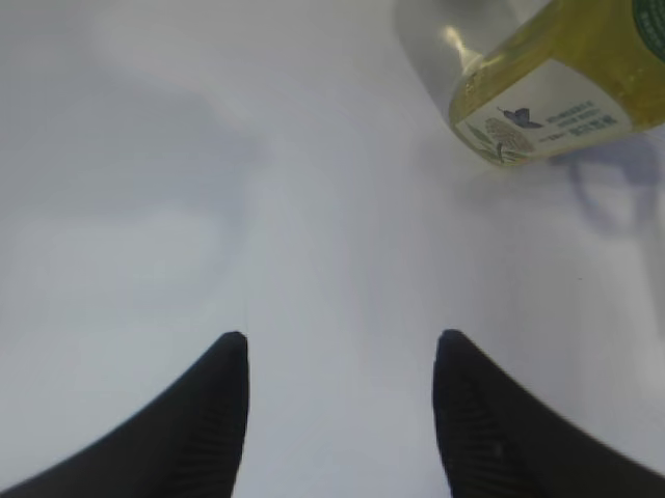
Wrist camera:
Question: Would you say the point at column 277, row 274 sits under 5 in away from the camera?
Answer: no

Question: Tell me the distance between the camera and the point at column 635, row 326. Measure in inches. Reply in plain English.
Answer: Depth: 12.4 in.

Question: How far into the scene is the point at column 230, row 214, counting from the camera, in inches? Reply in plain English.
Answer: Close to 11.3 in.

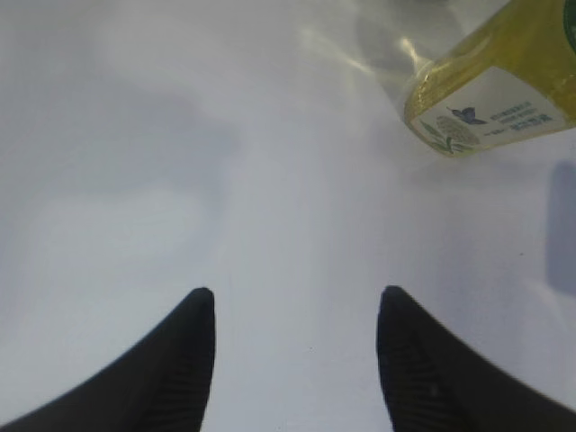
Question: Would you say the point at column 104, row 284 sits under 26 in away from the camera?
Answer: yes

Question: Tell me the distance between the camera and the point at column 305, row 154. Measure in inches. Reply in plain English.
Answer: Depth: 11.7 in.

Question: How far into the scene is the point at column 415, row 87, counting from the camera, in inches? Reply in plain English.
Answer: Close to 11.6 in.

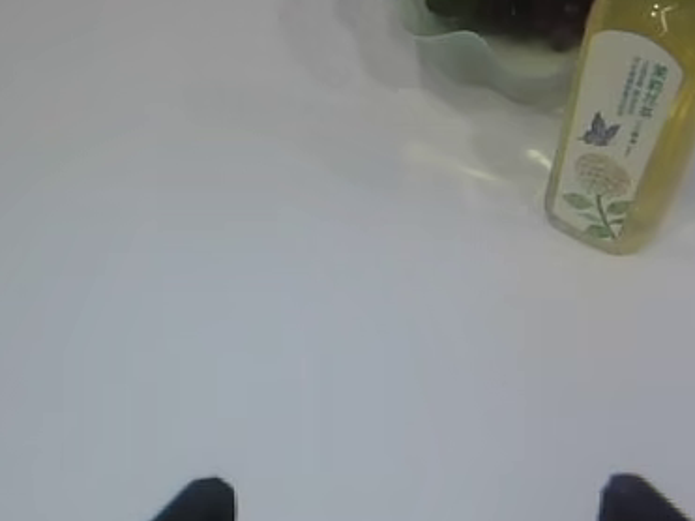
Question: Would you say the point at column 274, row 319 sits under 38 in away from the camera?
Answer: yes

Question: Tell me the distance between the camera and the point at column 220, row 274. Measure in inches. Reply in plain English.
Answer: Depth: 17.7 in.

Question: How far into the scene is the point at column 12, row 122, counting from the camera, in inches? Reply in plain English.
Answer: Close to 20.6 in.

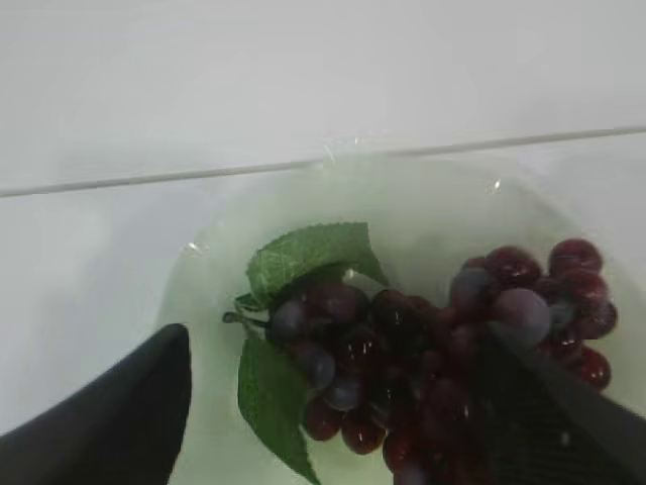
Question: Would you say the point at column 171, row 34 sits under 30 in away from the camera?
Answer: yes

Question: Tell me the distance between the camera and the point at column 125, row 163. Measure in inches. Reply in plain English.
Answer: Depth: 11.7 in.

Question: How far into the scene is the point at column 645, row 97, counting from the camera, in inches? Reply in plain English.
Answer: Close to 12.4 in.

